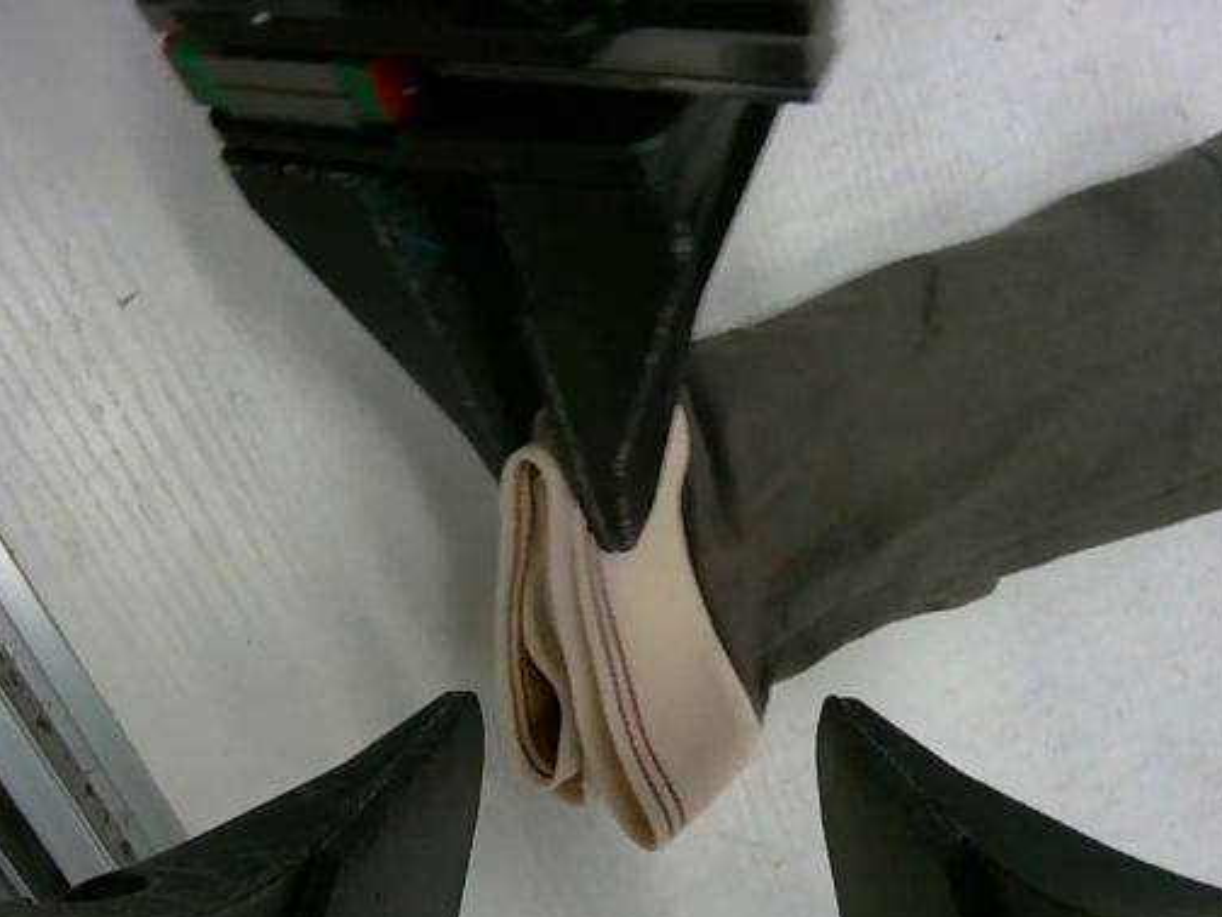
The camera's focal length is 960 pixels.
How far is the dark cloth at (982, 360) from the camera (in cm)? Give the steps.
Real size ≈ 8.4 cm
Edge pixels: (939, 253), (1061, 555)
Size in the image = √((1061 - 939)² + (555 - 253)²) = 326 px
Distance = focal length · real size / size in the image = 960 · 8.4 / 326 = 24.7 cm
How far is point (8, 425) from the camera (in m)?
0.181
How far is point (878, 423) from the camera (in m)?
0.226
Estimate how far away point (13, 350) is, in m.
0.179
